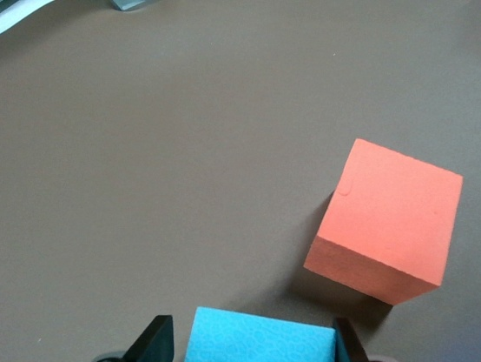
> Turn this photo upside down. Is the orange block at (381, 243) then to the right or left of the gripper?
left
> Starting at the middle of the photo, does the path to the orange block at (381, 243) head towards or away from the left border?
away from
